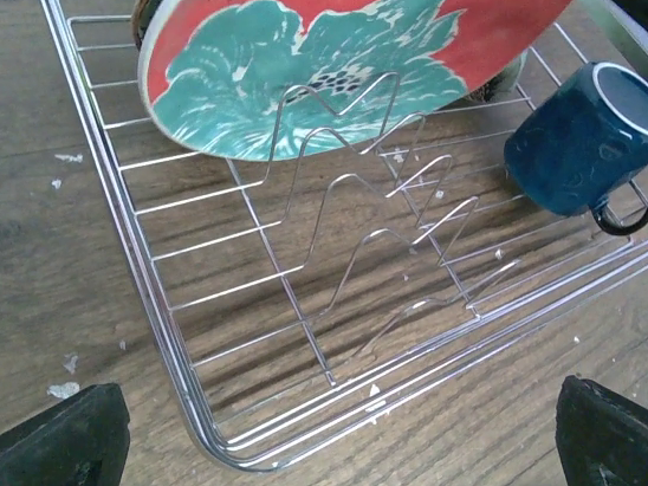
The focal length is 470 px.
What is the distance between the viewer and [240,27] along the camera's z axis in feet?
0.622

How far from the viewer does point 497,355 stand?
1.038 feet

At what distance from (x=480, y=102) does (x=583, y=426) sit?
36.6 cm

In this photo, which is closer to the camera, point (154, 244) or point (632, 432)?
point (632, 432)

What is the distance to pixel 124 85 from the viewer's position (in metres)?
0.322

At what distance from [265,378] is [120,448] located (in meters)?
0.170

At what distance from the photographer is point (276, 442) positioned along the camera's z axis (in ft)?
0.811

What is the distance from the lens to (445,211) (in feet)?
1.192

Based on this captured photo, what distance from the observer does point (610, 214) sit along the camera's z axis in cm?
40.0

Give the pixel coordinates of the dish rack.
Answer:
[180,344]

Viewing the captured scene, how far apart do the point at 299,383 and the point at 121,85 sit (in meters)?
0.233

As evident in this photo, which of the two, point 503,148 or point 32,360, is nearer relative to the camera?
point 32,360

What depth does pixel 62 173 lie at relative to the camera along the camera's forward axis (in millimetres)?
278

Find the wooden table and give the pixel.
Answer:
[2,190]

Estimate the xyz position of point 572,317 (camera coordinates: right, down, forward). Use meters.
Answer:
(0.195, 0.058, 0.354)

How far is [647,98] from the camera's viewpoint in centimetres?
32.6

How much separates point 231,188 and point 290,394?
0.138 m

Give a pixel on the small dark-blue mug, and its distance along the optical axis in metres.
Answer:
(576, 137), 0.319 metres

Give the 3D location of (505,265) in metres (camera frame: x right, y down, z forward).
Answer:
(0.141, 0.017, 0.354)

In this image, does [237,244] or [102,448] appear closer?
[102,448]
